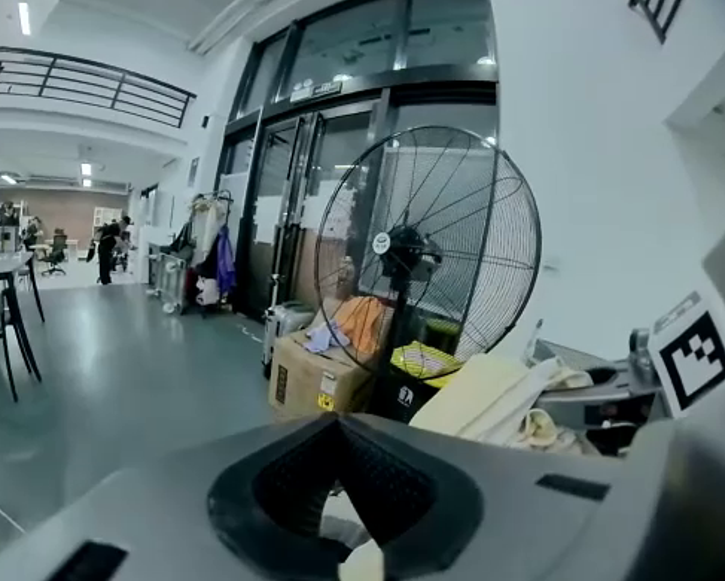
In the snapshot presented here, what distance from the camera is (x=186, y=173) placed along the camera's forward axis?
2.83 metres

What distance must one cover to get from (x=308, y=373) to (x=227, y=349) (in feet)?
3.82

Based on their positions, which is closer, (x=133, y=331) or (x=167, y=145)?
(x=133, y=331)

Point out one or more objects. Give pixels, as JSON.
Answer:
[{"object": "cream cloth", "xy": [492, 397]}]

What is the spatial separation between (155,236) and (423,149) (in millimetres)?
4155

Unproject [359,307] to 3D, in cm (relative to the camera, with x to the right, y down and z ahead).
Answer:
(-1.7, 10.7, 139.6)

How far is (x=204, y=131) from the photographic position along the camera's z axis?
2573 mm

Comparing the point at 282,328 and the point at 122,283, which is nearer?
the point at 282,328

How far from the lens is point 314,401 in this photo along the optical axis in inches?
41.87

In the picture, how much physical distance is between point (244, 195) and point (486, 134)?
2.59m

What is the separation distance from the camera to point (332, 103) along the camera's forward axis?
1.93 m

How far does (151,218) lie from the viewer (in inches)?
115.84

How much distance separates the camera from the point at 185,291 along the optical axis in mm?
2199

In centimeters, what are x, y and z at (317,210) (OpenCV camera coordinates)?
(-41.7, -77.3, 208.0)

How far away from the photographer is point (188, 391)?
1.11 metres

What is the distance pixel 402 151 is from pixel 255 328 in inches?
90.19

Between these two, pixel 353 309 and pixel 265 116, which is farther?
pixel 265 116

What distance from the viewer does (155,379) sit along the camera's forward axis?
3.549 ft
